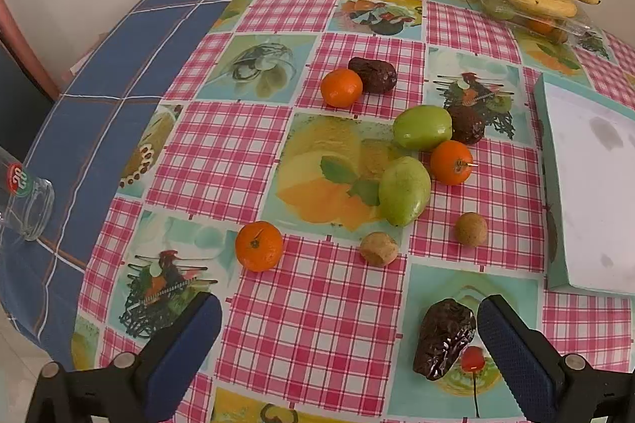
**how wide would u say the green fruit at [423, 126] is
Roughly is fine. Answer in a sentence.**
Measured across, the green fruit at [423, 126] comes to 0.05 metres.

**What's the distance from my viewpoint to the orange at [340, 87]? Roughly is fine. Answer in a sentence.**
Relative to the camera, the orange at [340, 87] sits at a depth of 0.26 metres.

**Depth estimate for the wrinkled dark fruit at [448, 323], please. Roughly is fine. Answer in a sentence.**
The distance between the lens and the wrinkled dark fruit at [448, 323] is 0.18 metres.

